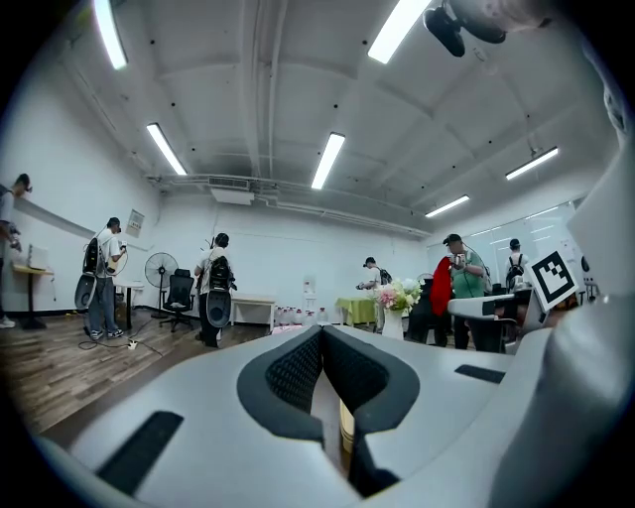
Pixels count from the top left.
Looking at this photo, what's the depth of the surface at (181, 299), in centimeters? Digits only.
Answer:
218.3
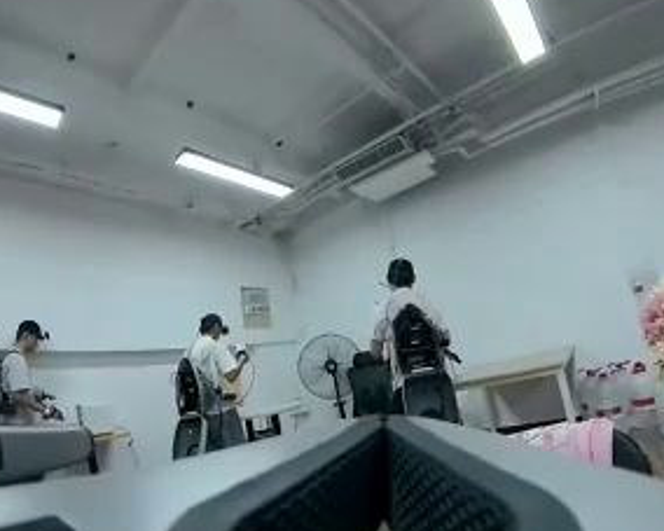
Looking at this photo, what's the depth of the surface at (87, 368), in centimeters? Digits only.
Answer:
293.3
